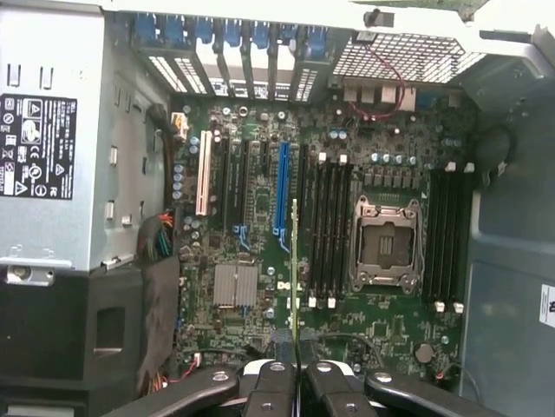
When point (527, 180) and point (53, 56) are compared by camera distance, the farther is point (527, 180).
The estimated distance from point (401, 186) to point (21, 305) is 0.344 m.
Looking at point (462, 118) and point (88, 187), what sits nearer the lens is point (88, 187).
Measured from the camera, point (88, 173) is 0.216 m away.
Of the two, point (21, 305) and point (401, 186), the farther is point (401, 186).
